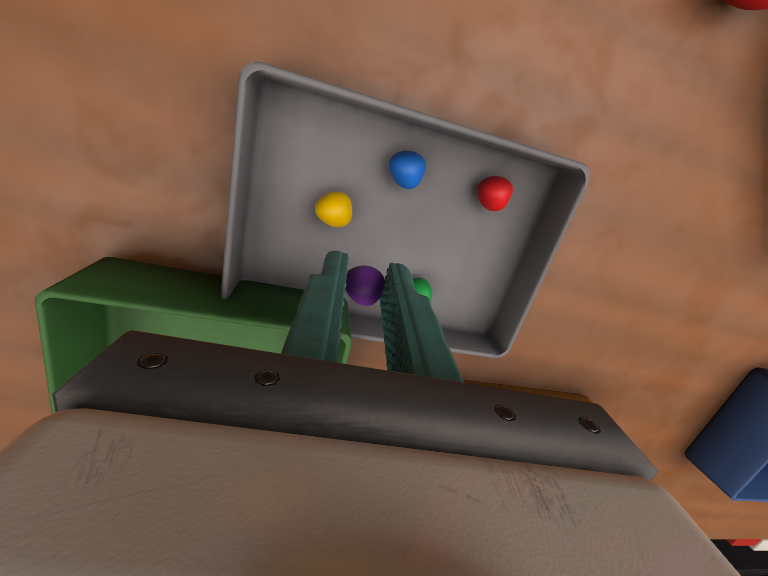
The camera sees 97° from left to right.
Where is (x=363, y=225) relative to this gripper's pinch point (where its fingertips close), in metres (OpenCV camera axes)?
(-0.003, -0.036, 0.040)

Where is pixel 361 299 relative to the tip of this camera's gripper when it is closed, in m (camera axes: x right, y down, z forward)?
(-0.001, 0.012, -0.009)

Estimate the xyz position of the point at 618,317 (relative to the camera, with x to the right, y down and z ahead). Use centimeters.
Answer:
(20.5, 2.6, 29.5)

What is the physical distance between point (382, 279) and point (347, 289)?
1.9 centimetres

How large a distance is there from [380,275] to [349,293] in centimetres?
1.9

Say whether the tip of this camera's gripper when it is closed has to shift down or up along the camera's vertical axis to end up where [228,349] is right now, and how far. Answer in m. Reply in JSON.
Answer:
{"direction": "down", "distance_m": 0.018}

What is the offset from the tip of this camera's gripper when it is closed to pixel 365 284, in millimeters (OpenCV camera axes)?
(1, 4, -12)

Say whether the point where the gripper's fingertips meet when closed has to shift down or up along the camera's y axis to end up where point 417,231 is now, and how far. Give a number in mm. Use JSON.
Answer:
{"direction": "up", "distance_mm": 33}

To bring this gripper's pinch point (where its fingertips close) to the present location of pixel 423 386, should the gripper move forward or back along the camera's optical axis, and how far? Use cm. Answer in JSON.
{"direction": "back", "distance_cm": 11.1}

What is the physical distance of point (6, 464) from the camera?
41 mm

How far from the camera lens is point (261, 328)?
0.808ft

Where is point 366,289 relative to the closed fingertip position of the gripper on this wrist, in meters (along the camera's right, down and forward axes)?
(0.002, 0.006, -0.012)

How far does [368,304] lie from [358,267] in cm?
2.1

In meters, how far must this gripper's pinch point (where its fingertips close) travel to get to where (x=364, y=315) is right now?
0.07

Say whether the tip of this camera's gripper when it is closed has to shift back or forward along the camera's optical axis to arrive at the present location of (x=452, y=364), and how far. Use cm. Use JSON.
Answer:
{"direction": "back", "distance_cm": 8.0}

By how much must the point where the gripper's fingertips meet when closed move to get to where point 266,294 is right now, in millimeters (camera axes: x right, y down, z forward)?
(-65, 10, 33)

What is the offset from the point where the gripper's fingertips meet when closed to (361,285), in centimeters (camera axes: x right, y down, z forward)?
(-0.1, 0.4, -1.2)

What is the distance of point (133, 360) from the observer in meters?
0.06

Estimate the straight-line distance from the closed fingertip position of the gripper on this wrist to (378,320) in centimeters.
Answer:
7.1

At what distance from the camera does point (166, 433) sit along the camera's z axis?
50 mm
